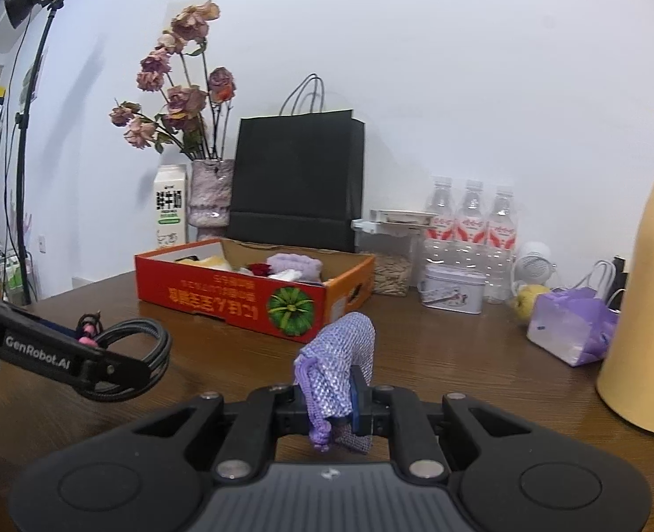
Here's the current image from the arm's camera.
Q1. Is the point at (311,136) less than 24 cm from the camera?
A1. Nope

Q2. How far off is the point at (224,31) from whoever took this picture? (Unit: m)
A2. 0.703 m or so.

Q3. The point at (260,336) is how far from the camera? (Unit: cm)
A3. Depth: 37.5 cm.

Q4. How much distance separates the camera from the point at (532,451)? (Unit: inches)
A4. Close to 2.0 in.

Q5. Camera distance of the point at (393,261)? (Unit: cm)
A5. Approximately 56.1 cm.

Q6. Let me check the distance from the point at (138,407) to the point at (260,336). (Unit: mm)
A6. ~177 mm

